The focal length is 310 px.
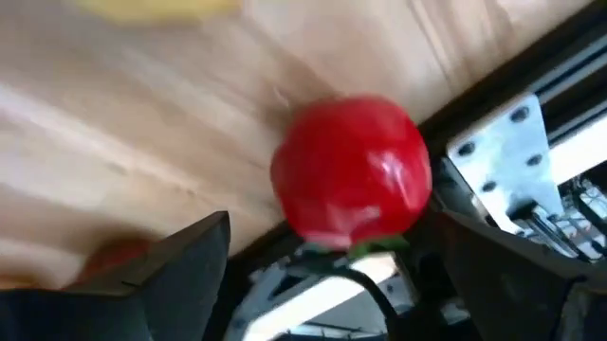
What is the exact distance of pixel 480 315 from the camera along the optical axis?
8.4 centimetres

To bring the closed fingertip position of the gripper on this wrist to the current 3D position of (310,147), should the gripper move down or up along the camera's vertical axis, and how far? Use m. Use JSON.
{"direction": "up", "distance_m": 0.028}

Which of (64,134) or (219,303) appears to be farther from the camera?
(219,303)

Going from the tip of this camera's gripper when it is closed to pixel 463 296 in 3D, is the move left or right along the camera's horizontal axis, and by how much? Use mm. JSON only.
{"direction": "right", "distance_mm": 36}

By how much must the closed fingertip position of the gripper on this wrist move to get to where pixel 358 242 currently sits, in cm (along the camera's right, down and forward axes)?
(1.0, 1.0, 1.7)

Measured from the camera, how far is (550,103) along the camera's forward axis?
18.3cm

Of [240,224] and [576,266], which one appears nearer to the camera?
[576,266]

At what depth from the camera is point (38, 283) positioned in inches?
7.74

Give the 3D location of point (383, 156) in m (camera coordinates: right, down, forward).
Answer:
(0.028, -0.006, 0.114)

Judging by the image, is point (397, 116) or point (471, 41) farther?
point (471, 41)

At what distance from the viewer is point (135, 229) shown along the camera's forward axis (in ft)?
0.607

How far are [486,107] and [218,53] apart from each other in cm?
13.5

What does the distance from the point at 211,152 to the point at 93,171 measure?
5.7 centimetres

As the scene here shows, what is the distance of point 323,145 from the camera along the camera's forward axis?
0.117 meters

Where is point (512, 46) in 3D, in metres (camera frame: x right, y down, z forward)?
(0.105, -0.065, 0.158)

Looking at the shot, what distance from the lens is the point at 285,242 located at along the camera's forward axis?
209 mm

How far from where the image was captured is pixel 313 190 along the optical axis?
0.119 metres

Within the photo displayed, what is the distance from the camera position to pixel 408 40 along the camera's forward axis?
14.0cm

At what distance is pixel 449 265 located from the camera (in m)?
0.098

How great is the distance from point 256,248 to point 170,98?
0.433 ft

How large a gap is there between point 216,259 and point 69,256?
0.154 m

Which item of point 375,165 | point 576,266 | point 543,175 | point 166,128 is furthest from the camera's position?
point 543,175

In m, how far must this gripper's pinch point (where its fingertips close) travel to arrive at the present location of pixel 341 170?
0.020

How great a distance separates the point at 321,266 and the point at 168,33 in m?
0.166

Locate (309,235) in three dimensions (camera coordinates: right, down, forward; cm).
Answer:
(0.0, 2.7, 13.1)

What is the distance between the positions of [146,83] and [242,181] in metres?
0.073

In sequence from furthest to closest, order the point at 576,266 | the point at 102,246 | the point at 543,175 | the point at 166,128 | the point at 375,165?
the point at 543,175 → the point at 102,246 → the point at 166,128 → the point at 375,165 → the point at 576,266
